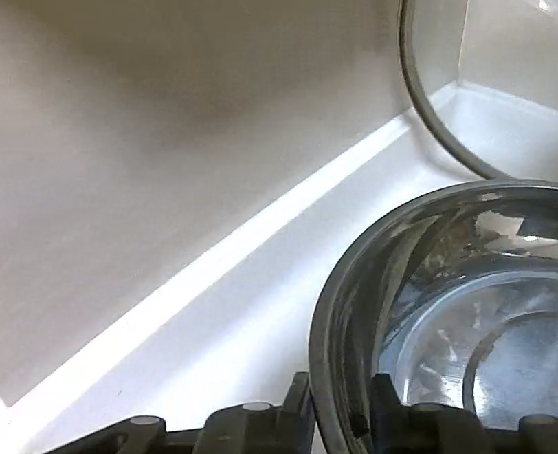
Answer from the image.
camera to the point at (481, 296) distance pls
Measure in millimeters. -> 204 millimeters
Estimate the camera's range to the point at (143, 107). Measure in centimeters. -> 20.1 centimeters
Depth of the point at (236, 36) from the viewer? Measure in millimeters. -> 224 millimeters
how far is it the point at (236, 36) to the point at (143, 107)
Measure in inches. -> 2.2 inches
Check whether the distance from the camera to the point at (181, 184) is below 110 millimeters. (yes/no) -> no
